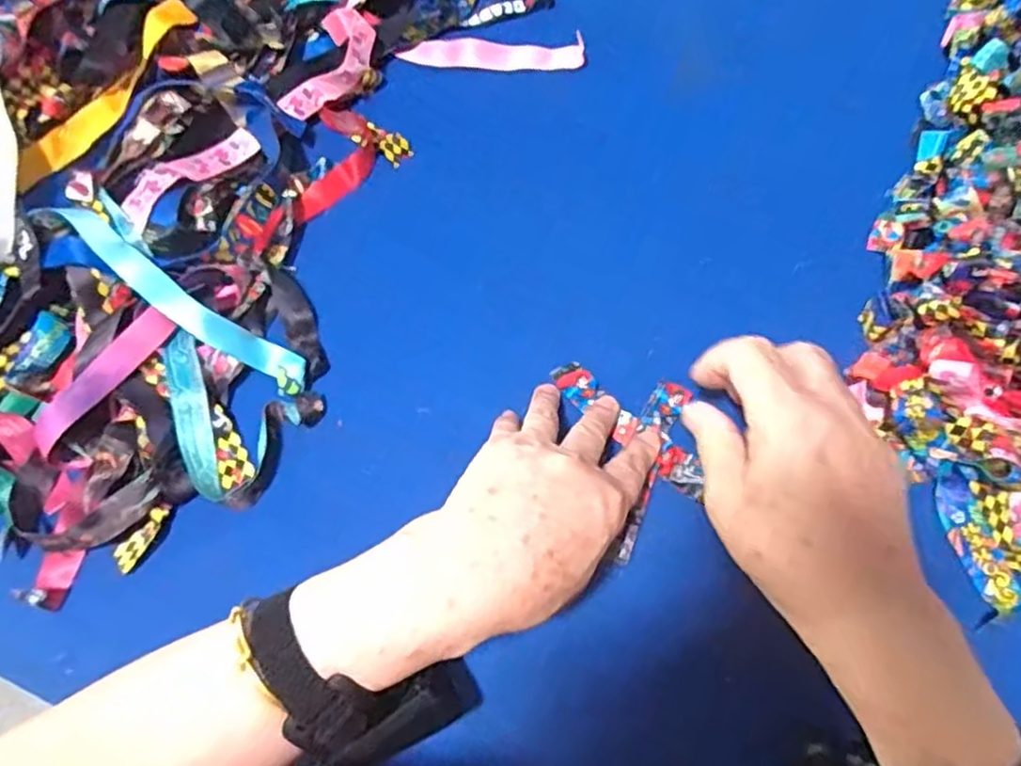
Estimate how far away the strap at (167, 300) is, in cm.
44.0
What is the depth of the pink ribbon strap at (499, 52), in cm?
55.6
